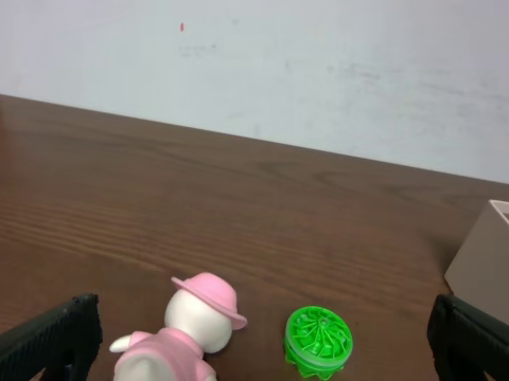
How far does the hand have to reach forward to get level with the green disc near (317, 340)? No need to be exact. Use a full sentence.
Moving straight along its axis, the tool tip reaches the level of the green disc near (317, 340) after 4 inches.
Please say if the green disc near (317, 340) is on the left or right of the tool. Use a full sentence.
From the hand's current position, the green disc near (317, 340) is to the right.
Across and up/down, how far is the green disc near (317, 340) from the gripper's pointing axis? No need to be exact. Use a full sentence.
The sideways and vertical offset from the gripper's axis to the green disc near (317, 340) is 2 inches to the right and 5 inches down.
